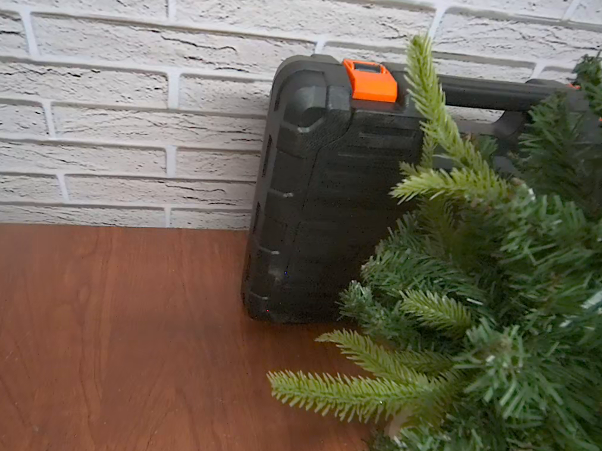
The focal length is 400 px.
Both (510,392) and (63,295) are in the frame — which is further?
(63,295)

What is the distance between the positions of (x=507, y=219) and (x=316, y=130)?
0.167 metres

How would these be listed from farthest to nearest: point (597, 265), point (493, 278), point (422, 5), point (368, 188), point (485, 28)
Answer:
point (485, 28)
point (422, 5)
point (368, 188)
point (493, 278)
point (597, 265)

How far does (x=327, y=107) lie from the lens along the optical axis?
313mm

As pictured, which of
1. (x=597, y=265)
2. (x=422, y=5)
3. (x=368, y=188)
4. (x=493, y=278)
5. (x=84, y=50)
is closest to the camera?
(x=597, y=265)

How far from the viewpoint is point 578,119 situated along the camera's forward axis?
0.253 metres

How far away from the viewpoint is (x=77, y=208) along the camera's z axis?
53.5 centimetres

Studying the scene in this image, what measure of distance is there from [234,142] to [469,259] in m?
0.336

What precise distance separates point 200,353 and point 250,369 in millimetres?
59

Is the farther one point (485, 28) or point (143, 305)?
point (485, 28)

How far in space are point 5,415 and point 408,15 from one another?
58.2 centimetres

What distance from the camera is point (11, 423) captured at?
1.100 feet

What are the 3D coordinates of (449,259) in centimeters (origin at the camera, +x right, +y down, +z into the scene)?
(10.5, 2.4, 30.4)

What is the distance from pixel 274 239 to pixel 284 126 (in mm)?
108

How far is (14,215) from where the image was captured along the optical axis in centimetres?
51.8

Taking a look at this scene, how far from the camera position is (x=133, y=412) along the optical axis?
0.369 m

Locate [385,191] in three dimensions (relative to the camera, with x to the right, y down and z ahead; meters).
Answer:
(0.072, -0.027, 0.367)

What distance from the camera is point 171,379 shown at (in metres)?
0.403

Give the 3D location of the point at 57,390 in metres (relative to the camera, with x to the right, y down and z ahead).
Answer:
(-0.246, 0.156, 0.368)

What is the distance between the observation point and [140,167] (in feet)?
1.715

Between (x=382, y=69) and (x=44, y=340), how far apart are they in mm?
421

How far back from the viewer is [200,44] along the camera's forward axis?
451 mm

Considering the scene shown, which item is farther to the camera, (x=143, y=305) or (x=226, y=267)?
(x=226, y=267)
